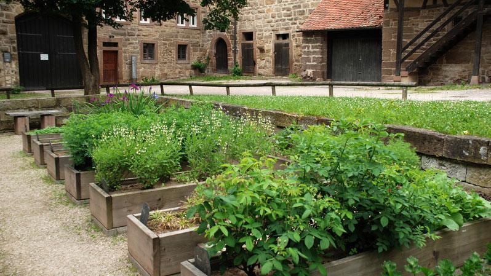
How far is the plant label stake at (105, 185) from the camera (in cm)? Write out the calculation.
Endpoints: (101, 179), (108, 193)
Actual size ≈ 16.0 cm
Apparent size = √((108 - 101)² + (193 - 179)²) = 16 px
Focal length ≈ 520 px
Distance from the camera = focal length · actual size / apparent size = 520 · 16.0 / 16 = 520.0 cm
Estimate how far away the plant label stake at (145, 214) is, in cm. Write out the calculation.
Endpoints: (146, 203), (142, 223)
Actual size ≈ 18.1 cm
Apparent size = √((146 - 142)² + (223 - 203)²) = 20 px
Distance from the camera = focal length · actual size / apparent size = 520 · 18.1 / 20 = 470.6 cm
